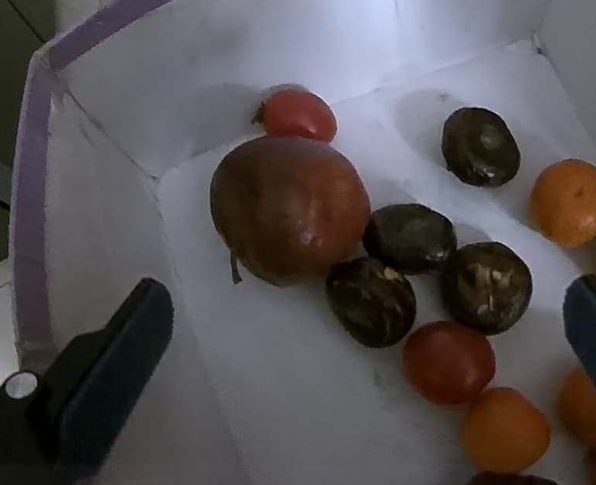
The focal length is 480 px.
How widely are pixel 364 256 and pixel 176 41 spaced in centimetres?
12.5

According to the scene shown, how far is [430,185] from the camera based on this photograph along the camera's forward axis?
0.233m

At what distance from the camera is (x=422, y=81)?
24.5 cm

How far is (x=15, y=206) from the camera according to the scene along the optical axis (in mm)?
130

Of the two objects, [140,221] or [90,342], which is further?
[140,221]

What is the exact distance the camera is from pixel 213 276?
0.786ft

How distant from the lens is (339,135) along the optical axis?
24.6 centimetres

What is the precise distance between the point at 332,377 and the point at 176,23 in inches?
6.62

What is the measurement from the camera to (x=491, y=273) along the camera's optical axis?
196mm

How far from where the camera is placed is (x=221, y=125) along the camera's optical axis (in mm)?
238

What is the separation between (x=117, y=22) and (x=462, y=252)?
0.566 ft

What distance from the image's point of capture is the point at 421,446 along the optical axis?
0.681 feet

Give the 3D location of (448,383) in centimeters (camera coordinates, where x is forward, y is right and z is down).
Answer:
(18.9, 6.1, 6.1)

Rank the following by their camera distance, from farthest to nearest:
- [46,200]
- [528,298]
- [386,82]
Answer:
[386,82]
[528,298]
[46,200]

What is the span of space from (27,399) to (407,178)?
202mm

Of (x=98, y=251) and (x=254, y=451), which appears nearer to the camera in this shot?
(x=98, y=251)

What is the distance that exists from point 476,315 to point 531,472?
0.294 ft

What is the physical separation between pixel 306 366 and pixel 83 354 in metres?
0.146

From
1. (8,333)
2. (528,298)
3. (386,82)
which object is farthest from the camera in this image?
(8,333)

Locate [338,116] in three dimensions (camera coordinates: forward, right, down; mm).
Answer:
(248, 21, -67)

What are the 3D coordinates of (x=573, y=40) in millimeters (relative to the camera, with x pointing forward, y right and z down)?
(205, 145, -103)

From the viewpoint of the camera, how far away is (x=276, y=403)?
0.222 m

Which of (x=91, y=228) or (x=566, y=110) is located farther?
(x=566, y=110)
